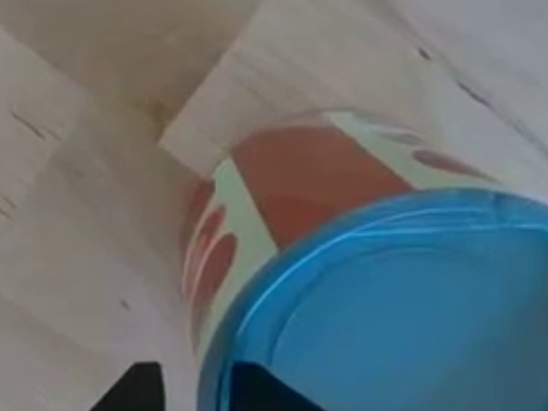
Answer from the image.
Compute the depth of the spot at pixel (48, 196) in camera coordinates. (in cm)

14.6 centimetres.

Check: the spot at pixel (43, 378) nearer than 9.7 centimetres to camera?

No.

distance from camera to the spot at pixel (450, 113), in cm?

15.6 centimetres.

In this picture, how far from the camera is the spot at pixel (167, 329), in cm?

16.0 centimetres.

